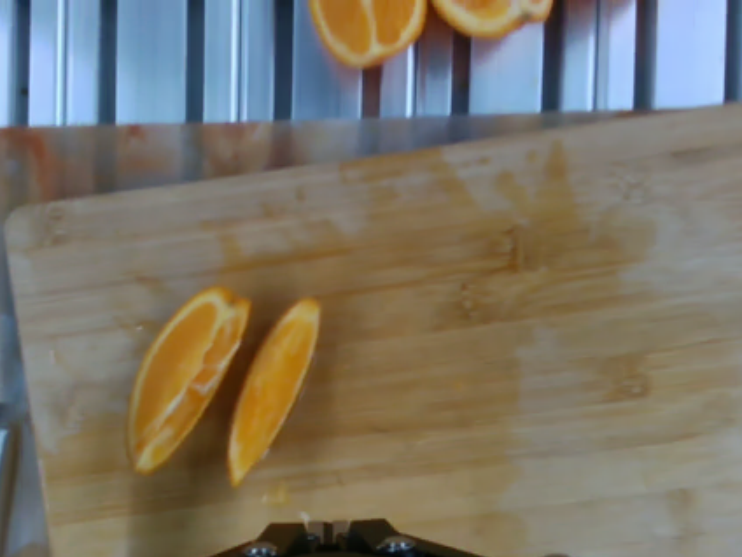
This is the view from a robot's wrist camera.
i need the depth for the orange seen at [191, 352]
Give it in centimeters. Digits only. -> 31.9
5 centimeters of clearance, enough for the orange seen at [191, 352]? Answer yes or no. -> Yes
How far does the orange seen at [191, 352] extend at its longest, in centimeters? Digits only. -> 7.8
